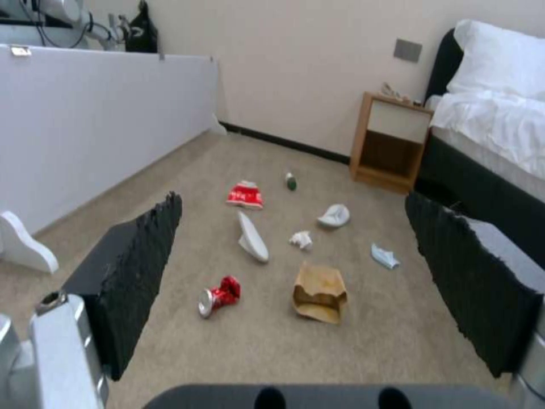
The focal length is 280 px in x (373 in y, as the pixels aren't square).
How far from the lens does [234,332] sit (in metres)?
0.71

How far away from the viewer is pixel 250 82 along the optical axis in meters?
2.12

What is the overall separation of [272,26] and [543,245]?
69.72 inches

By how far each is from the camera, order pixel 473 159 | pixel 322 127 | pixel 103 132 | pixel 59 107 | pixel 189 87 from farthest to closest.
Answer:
pixel 322 127 → pixel 189 87 → pixel 473 159 → pixel 103 132 → pixel 59 107

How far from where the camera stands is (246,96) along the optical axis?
84.68 inches

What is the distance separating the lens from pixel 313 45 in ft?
6.54

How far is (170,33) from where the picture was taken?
2121 millimetres

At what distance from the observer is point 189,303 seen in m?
0.76

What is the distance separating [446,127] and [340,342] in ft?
4.05

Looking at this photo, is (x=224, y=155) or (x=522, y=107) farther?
(x=224, y=155)

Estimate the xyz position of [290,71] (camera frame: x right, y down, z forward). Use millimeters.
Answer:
(126, -741, 2059)

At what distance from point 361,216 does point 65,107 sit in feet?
4.24

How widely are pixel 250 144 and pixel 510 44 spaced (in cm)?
170.1

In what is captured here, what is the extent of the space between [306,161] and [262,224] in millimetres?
924

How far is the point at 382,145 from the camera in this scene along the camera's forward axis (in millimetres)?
1925

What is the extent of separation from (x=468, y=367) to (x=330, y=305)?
15.91 inches

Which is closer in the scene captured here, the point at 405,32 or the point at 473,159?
the point at 473,159

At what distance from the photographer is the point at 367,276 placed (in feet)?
3.37

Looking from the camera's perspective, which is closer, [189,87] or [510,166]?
[510,166]

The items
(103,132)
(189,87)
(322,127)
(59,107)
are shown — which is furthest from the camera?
(322,127)

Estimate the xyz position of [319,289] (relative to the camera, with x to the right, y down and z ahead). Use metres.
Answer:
(0.135, 0.189, 0.811)

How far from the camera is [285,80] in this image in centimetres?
208.0

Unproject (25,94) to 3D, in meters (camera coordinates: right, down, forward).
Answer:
(-0.664, -0.221, 0.732)
